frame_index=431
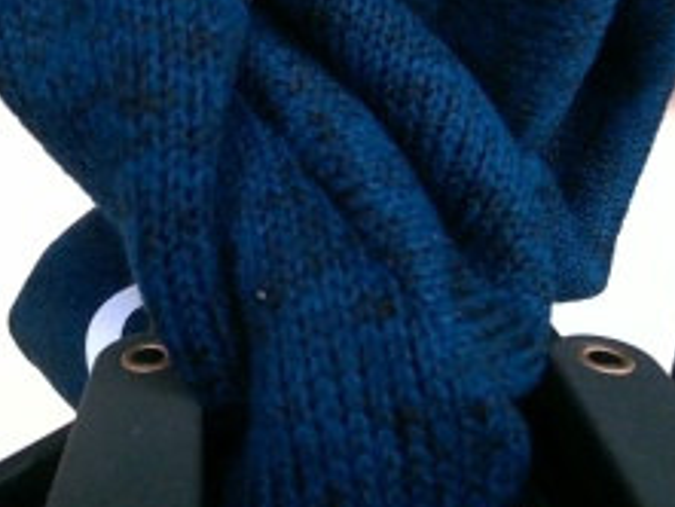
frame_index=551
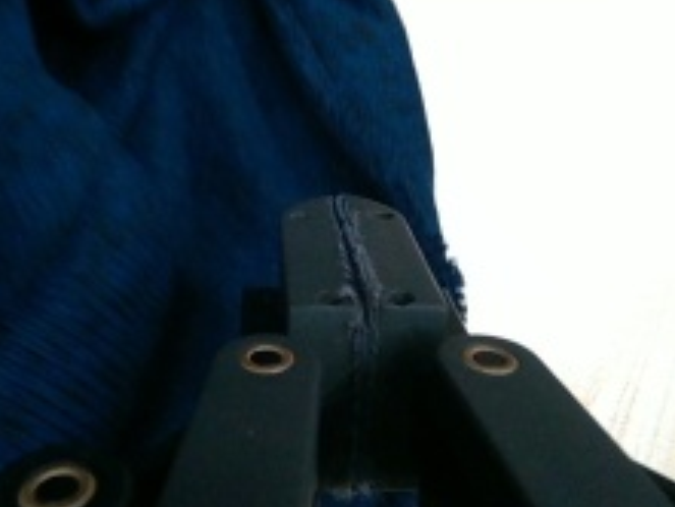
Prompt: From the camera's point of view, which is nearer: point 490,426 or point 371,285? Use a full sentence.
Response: When point 490,426 and point 371,285 are compared by distance to the camera, the closer is point 490,426.

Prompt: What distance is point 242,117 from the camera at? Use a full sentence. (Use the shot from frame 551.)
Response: In camera coordinates, point 242,117 has a depth of 16.1 cm.

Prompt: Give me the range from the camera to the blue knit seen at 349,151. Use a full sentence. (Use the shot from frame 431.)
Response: From where the picture was taken, the blue knit seen at 349,151 is about 7.3 cm away.

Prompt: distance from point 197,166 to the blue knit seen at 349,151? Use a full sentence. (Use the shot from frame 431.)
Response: A straight line from point 197,166 to the blue knit seen at 349,151 would be 1.7 cm long.

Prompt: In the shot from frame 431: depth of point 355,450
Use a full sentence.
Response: The z-distance from the camera to point 355,450 is 6.6 cm.

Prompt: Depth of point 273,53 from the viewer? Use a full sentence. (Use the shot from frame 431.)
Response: In camera coordinates, point 273,53 has a depth of 7.7 cm.

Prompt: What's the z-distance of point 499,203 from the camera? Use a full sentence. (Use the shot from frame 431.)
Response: Seen from the camera, point 499,203 lies at a depth of 7.7 cm.

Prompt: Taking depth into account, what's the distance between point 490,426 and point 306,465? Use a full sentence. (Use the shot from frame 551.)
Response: Point 306,465 lies at a distance from point 490,426 of about 1.8 cm.

